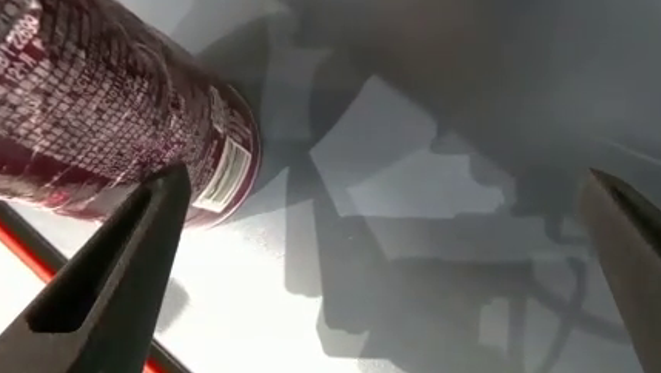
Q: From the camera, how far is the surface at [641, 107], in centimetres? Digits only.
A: 20.5
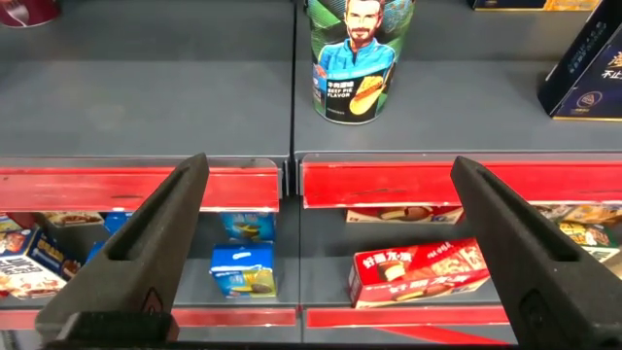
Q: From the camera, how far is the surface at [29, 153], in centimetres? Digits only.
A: 25.9
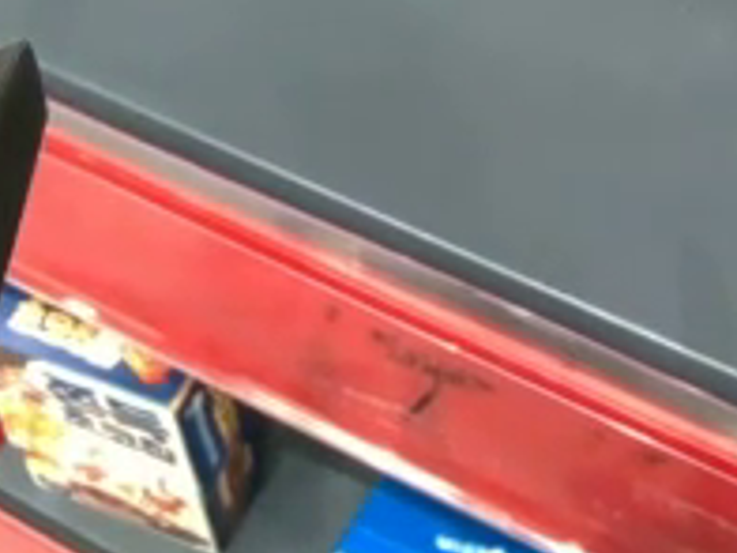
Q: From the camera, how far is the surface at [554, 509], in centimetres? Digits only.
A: 25.7
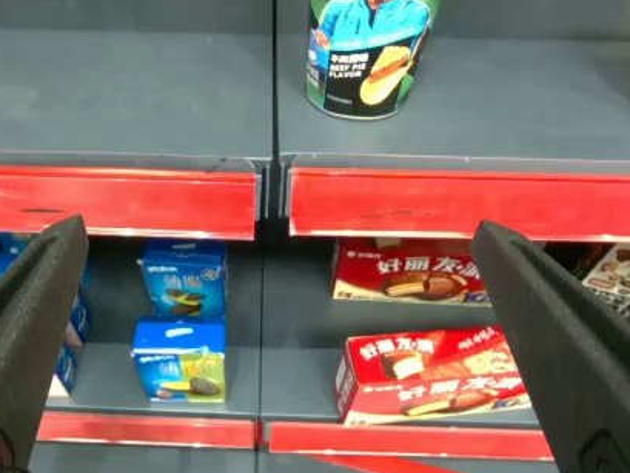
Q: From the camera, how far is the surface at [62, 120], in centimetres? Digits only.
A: 29.4
